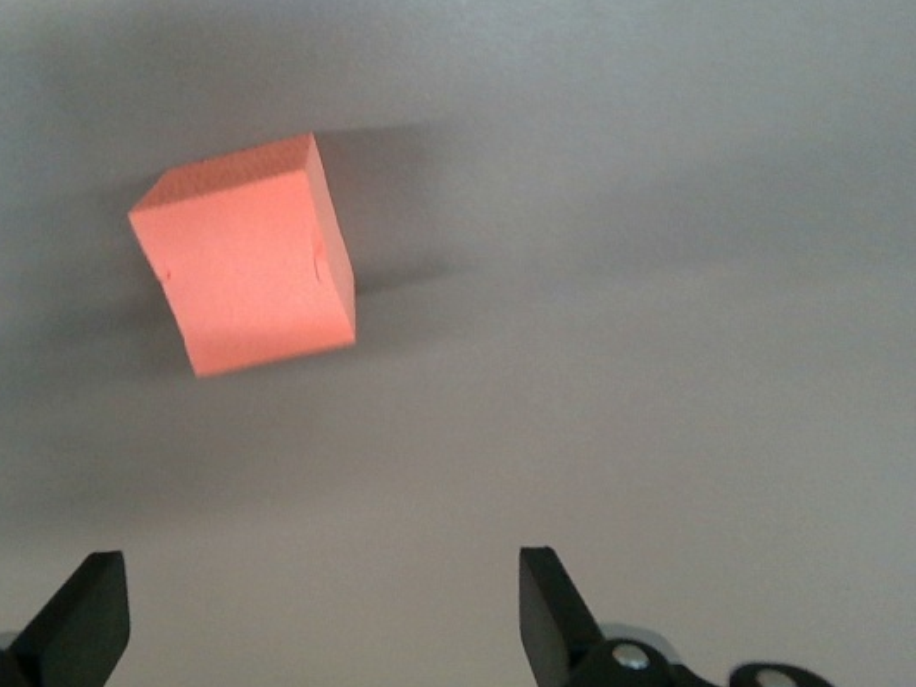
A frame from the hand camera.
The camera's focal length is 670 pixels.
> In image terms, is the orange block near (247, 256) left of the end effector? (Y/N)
Y
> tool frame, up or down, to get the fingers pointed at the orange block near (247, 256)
up
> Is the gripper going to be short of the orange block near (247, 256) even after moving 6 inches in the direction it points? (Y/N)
N
